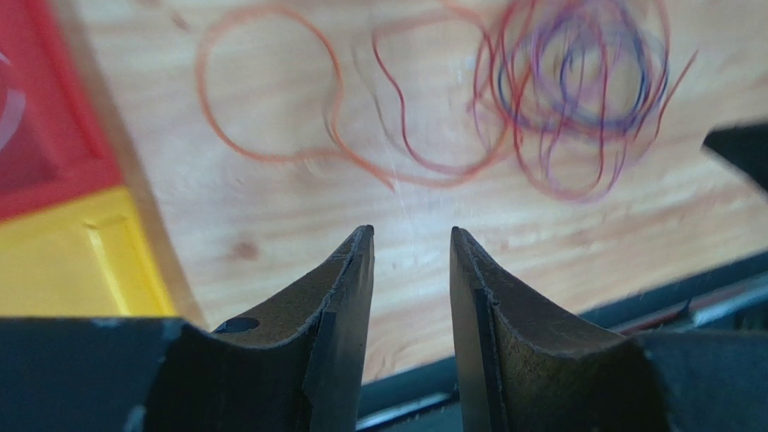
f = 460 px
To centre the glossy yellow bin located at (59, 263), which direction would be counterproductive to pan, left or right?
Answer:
right
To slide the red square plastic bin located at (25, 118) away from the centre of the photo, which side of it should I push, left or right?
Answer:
right
